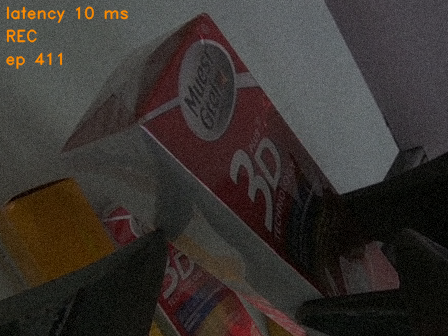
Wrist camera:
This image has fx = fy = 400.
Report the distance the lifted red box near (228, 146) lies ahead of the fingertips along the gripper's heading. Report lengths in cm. Approximately 1.9 cm
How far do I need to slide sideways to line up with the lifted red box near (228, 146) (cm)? Left: 1.7 cm
